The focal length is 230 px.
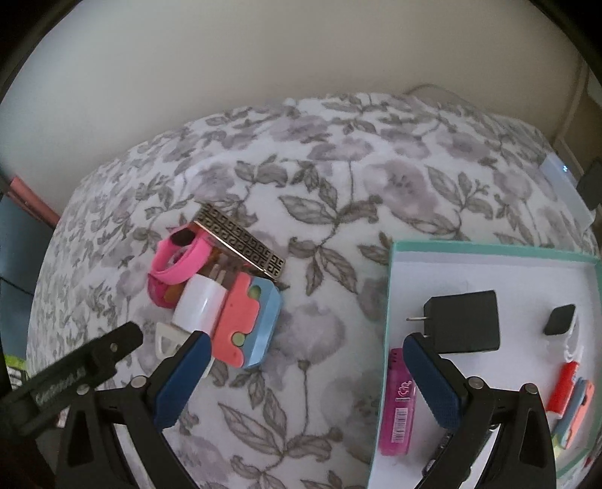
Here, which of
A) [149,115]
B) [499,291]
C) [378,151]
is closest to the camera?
[499,291]

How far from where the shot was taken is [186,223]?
233 millimetres

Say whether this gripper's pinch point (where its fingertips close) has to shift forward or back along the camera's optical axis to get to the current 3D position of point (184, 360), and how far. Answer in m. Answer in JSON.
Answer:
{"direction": "back", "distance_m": 0.052}

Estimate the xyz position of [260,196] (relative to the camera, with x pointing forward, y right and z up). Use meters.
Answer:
(0.227, -0.045, 0.070)

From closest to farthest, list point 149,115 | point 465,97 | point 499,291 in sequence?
point 499,291 < point 465,97 < point 149,115

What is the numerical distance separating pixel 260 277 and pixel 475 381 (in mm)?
157

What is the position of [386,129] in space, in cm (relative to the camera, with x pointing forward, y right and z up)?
(23.6, 10.0, 16.5)

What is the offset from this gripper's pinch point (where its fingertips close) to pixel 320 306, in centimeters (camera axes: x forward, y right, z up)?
(4.4, 1.0, 0.6)

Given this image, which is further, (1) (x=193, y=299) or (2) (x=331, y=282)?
(2) (x=331, y=282)

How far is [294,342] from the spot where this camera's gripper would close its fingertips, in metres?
0.043

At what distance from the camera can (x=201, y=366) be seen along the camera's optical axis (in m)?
0.090

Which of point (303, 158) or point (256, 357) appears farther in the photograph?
point (303, 158)

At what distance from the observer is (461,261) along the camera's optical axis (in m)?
0.155

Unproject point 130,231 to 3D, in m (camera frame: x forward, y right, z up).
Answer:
(0.260, -0.249, 0.047)

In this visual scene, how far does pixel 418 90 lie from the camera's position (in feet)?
0.893

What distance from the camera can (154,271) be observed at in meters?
0.157

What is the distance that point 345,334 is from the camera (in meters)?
0.161

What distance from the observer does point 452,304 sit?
0.412 ft

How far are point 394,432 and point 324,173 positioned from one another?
229 millimetres

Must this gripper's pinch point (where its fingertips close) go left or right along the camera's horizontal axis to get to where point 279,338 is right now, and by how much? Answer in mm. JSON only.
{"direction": "left", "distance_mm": 20}

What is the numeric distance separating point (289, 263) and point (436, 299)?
0.117 metres

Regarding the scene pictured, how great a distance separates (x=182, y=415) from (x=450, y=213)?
1.005 feet

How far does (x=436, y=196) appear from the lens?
0.622 feet

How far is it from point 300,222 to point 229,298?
0.298 ft

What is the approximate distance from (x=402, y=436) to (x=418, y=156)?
0.851 ft

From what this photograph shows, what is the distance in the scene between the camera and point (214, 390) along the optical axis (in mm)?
161

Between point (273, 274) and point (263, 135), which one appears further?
point (263, 135)
